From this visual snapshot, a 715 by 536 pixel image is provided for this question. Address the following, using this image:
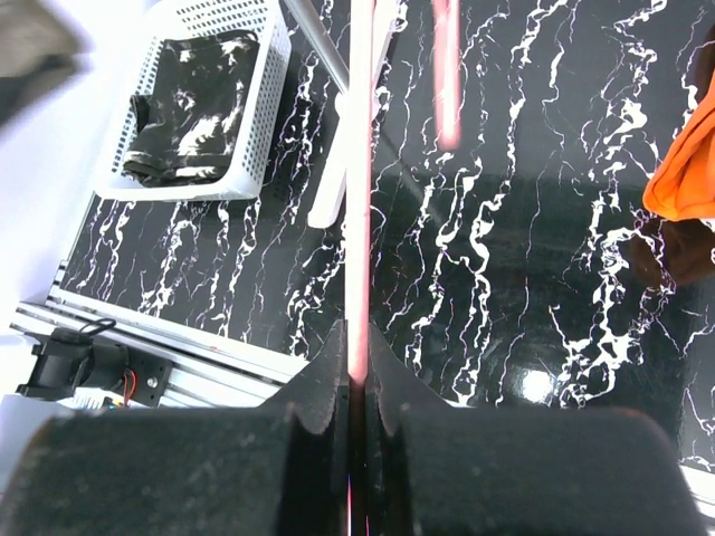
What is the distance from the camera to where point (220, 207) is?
673mm

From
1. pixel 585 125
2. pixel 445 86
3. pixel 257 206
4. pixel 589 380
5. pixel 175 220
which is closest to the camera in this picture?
pixel 589 380

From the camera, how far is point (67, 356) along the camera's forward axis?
540mm

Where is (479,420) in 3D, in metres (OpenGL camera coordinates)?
(0.009, -0.011, -0.033)

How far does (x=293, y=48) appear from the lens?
0.705m

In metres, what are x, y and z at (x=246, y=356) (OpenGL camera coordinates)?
(-0.154, -0.112, -0.581)

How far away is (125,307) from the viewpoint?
2.281 ft

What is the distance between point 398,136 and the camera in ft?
1.919

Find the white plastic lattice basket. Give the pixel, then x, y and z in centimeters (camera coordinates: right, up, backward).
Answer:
(179,190), at (-23.8, 10.7, -56.7)

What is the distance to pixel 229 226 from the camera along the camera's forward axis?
0.656 meters

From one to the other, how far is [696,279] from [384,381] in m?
0.452

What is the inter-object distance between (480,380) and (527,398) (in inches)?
1.94

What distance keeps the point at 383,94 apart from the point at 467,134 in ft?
0.473

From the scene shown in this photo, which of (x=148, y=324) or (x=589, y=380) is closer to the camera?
(x=589, y=380)

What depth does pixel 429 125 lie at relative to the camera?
0.571 m

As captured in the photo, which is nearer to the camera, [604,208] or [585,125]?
[604,208]

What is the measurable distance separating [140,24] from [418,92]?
0.697 meters

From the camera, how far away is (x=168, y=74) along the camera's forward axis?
654mm
